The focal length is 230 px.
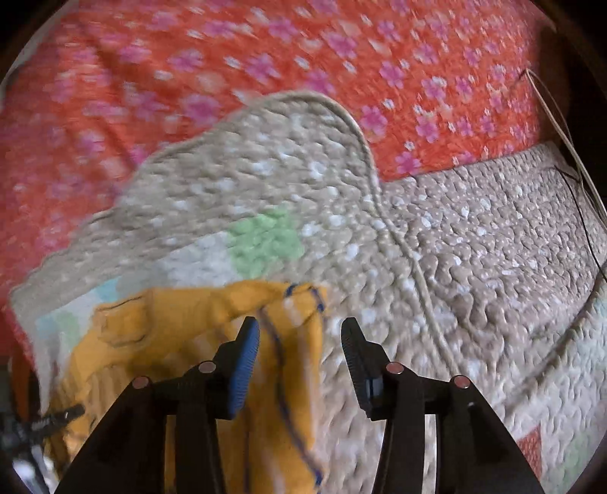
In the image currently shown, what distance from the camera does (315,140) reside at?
0.193 m

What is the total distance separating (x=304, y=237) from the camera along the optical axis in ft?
0.714

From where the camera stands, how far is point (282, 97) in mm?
167

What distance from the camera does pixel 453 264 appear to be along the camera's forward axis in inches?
6.74

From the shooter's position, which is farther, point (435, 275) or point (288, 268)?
point (288, 268)

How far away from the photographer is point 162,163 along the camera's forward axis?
0.187 meters

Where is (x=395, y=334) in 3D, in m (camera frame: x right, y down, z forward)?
(0.069, 0.054, 0.155)

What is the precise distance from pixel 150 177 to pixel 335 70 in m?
0.214

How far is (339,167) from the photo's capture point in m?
0.208

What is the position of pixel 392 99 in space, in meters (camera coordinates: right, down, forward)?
(0.096, -0.169, 0.190)

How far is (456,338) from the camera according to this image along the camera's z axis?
13.6cm

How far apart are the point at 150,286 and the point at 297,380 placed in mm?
224

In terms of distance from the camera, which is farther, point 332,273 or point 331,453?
point 332,273

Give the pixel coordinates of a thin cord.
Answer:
(562,125)

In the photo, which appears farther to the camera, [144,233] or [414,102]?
[144,233]

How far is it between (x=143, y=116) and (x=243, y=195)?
5.58 inches

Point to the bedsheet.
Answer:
[190,57]

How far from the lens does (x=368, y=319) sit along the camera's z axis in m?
0.169

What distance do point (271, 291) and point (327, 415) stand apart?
0.349 ft
